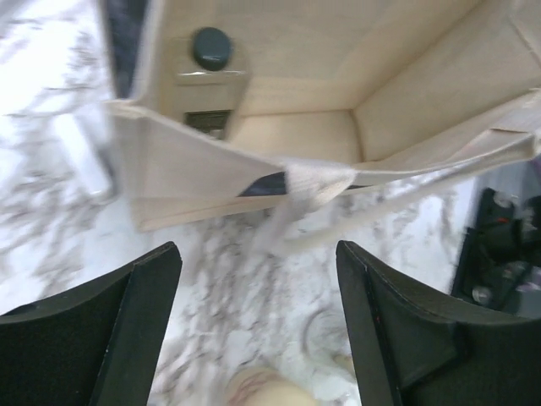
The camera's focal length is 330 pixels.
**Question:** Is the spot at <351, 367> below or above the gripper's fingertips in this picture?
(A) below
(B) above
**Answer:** A

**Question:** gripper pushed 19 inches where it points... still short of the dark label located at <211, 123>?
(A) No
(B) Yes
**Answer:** A

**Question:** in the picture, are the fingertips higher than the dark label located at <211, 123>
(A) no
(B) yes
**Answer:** A

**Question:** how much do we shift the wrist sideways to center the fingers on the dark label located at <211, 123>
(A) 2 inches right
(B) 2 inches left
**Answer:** B

